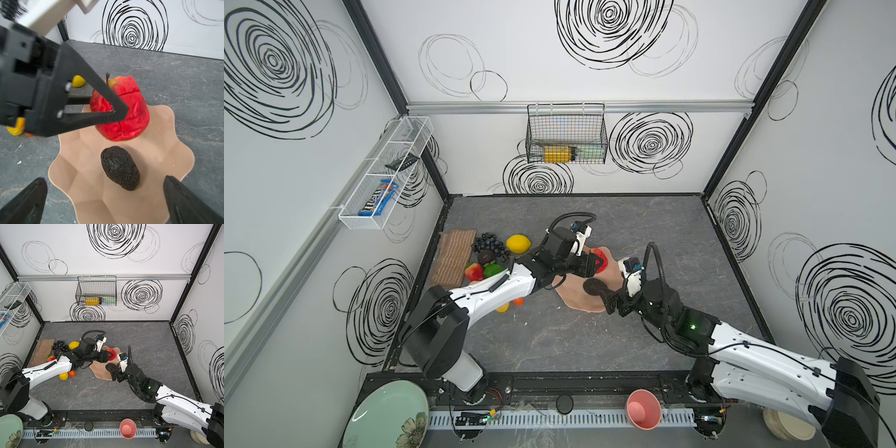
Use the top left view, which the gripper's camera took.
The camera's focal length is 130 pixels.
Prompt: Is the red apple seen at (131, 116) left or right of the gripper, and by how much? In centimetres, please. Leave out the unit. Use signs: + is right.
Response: 3.0

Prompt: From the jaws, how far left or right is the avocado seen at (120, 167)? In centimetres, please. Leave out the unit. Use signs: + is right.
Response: 2.9

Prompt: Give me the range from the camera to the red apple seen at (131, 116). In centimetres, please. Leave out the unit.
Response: 13.5

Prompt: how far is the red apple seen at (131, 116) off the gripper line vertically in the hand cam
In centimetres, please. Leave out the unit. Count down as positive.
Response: -2.2

